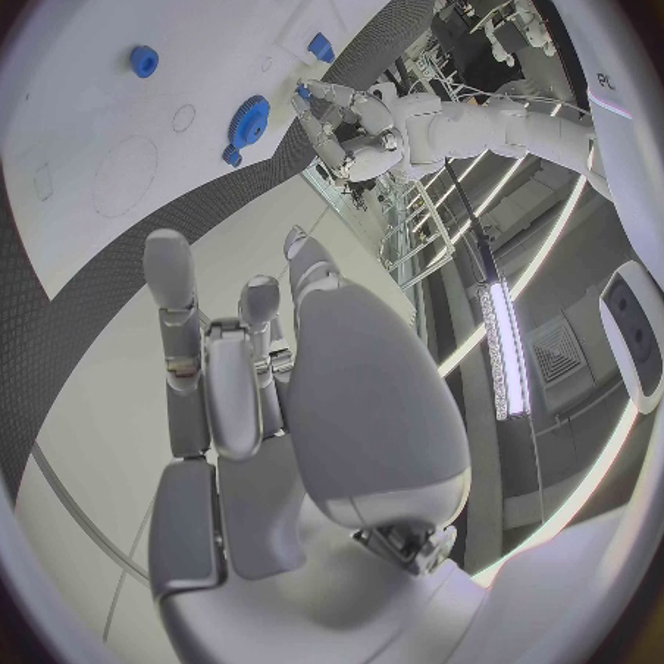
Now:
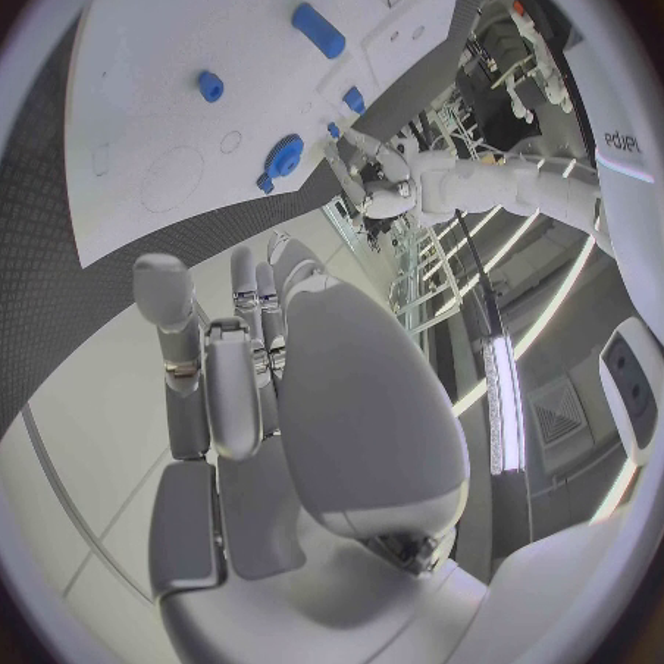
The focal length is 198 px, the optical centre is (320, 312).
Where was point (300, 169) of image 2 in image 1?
[269, 133]
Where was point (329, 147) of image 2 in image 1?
[300, 104]
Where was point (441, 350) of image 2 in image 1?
[436, 299]
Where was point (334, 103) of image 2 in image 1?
[298, 54]
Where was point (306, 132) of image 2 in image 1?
[270, 92]
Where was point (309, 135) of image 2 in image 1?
[274, 94]
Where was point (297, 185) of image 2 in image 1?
[269, 152]
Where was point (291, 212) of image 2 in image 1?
[268, 182]
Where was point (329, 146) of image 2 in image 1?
[300, 103]
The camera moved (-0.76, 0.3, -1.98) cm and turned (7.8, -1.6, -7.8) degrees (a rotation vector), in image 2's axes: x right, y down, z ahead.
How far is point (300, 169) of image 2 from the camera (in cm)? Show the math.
Match in image 1: (269, 133)
Lens distortion: too large to triangulate
Depth by eye ≈ 31.1 cm
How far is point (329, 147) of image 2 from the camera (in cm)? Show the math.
Match in image 1: (300, 104)
Lens distortion: too large to triangulate
Depth by eye ≈ 28.8 cm
